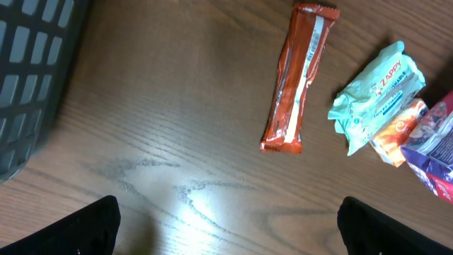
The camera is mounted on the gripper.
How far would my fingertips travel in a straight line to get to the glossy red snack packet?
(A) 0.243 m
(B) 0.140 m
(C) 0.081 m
(A) 0.243 m
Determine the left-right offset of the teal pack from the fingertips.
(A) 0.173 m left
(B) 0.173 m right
(B) 0.173 m right
